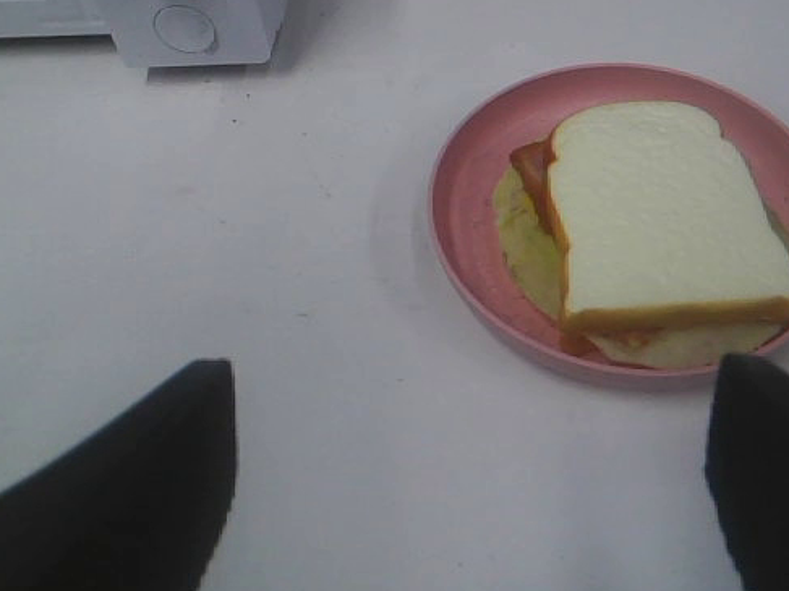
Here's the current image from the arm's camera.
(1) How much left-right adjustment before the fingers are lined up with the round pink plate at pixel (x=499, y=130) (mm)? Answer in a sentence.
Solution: The left/right displacement of the round pink plate at pixel (x=499, y=130) relative to the tool tip is 24 millimeters to the right.
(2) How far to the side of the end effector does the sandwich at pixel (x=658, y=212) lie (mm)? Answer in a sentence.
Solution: For the fingers to line up with the sandwich at pixel (x=658, y=212), the hand should shift 95 millimeters to the right.
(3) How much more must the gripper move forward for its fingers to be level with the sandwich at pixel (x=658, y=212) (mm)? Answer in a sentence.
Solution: Looking down the gripper's axis, the fingertips are behind the sandwich at pixel (x=658, y=212) by 261 millimeters.
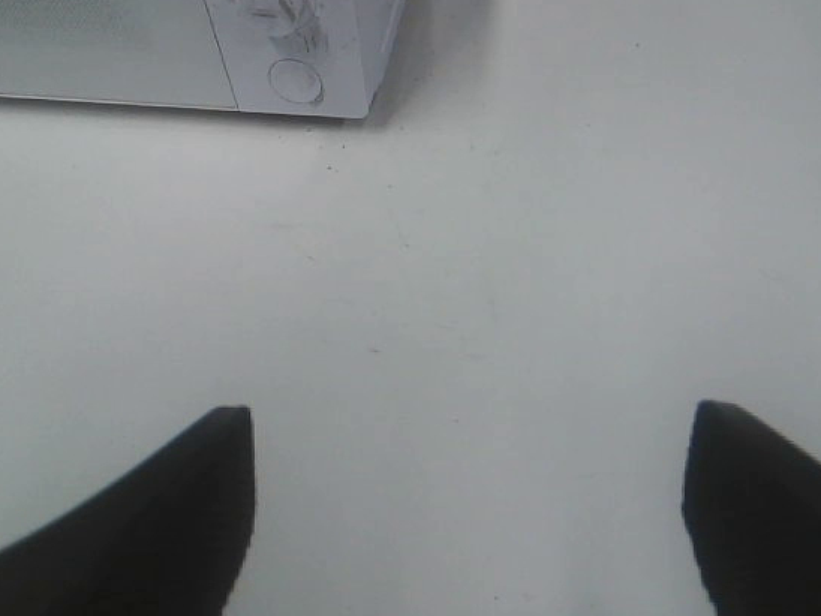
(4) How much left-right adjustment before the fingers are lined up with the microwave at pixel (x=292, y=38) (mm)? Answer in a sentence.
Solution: The left/right displacement of the microwave at pixel (x=292, y=38) relative to the tool tip is 105 millimeters to the left.
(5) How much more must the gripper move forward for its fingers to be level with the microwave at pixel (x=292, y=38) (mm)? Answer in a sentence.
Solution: Looking down the gripper's axis, the fingertips are behind the microwave at pixel (x=292, y=38) by 400 millimeters.
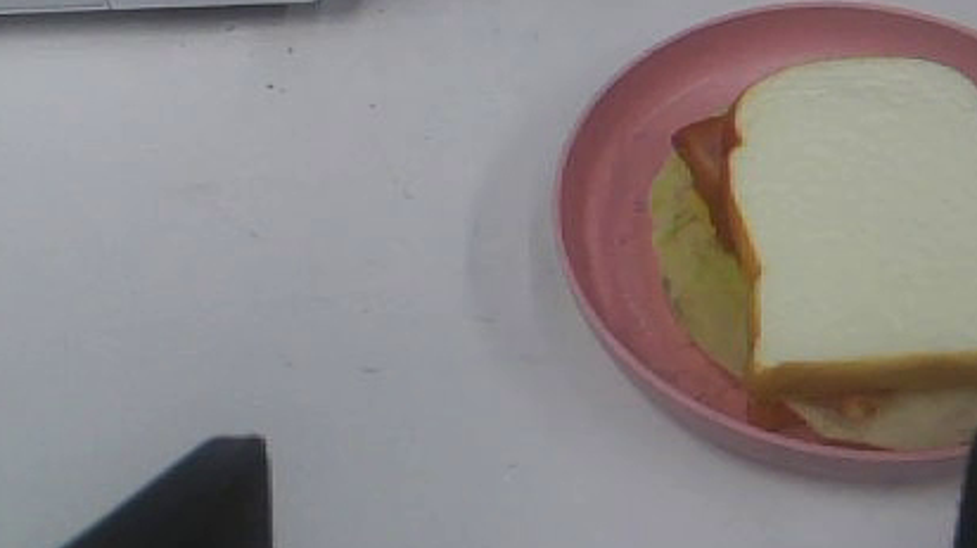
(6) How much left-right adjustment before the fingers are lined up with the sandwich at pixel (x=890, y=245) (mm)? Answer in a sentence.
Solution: The left/right displacement of the sandwich at pixel (x=890, y=245) relative to the tool tip is 95 millimeters to the right.
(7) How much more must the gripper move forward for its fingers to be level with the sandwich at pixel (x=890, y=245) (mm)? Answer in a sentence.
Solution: Looking down the gripper's axis, the fingertips are behind the sandwich at pixel (x=890, y=245) by 252 millimeters.
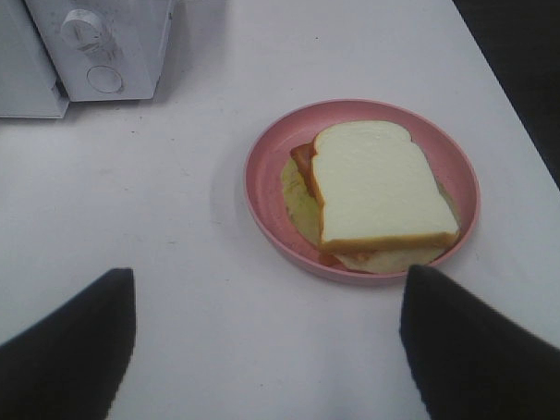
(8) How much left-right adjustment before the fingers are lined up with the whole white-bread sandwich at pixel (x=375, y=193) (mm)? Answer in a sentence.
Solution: The left/right displacement of the whole white-bread sandwich at pixel (x=375, y=193) relative to the tool tip is 95 millimeters to the right.
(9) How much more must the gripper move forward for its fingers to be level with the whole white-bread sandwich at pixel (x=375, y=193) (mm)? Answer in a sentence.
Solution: Looking down the gripper's axis, the fingertips are behind the whole white-bread sandwich at pixel (x=375, y=193) by 252 millimeters.
